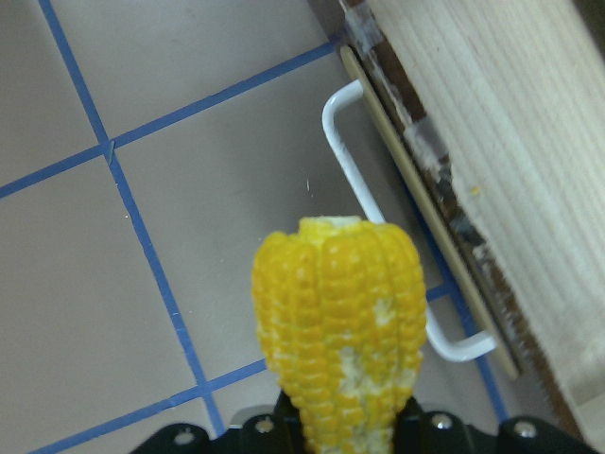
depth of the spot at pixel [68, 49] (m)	0.414
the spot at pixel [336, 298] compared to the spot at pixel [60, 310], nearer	spot at pixel [336, 298]
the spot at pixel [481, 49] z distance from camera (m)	0.266
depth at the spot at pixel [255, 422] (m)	0.113
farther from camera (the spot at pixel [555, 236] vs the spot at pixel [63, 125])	spot at pixel [63, 125]
